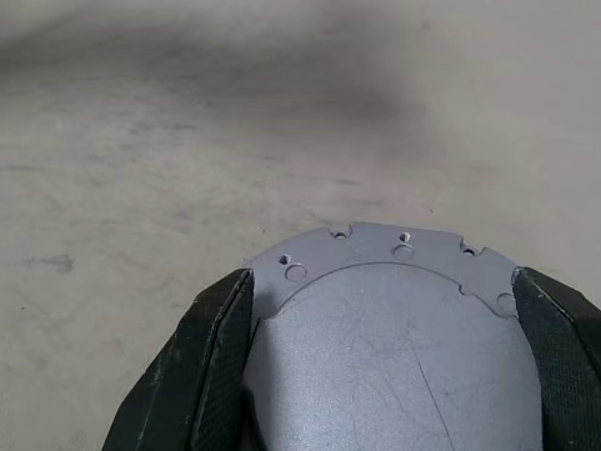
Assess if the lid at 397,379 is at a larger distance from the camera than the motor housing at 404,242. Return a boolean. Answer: False
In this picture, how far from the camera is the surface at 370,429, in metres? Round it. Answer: 0.08
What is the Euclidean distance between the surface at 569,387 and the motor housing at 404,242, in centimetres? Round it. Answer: 5
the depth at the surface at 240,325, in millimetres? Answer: 94
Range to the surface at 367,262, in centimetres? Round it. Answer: 11
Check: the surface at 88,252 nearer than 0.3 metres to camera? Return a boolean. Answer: True
